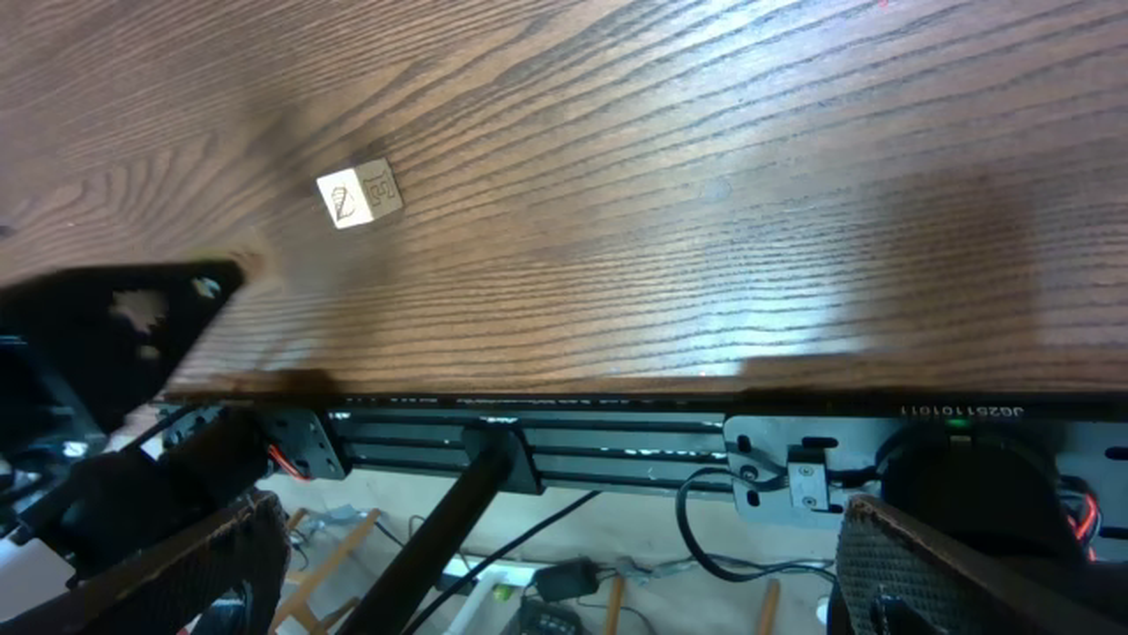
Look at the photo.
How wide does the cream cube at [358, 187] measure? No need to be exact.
0.04 metres.
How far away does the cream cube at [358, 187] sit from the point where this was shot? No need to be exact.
0.32 metres.
